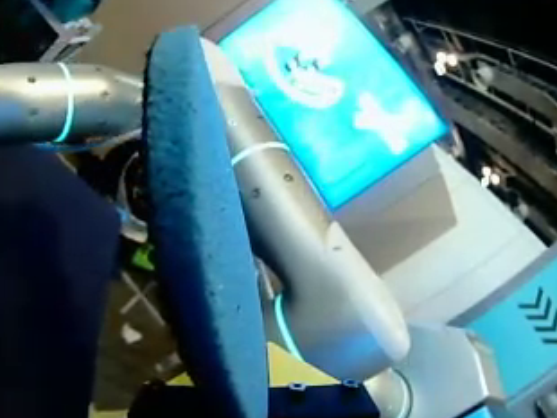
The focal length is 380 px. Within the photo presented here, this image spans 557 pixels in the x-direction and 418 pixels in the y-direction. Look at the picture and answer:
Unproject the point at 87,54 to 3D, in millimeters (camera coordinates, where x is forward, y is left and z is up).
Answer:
(1928, 1134, 921)

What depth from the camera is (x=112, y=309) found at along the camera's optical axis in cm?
177.8

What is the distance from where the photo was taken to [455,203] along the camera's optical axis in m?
3.090

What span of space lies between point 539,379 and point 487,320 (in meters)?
0.501

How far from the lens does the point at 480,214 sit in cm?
289.0

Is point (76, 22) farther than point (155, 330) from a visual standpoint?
No

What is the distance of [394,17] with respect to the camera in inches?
245.66

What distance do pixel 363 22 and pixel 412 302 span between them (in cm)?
208.3

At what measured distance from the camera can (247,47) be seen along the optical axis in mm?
1774

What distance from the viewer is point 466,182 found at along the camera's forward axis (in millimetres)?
3150

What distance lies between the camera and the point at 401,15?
6184 mm

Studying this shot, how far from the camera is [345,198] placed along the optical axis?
1.681 metres

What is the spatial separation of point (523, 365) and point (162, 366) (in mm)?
1929

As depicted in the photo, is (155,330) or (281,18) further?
(155,330)

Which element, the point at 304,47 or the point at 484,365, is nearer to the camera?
the point at 484,365

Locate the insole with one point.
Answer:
[211, 280]

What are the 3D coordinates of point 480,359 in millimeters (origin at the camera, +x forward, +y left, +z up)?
(464, -294, -218)

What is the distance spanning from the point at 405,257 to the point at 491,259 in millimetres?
723
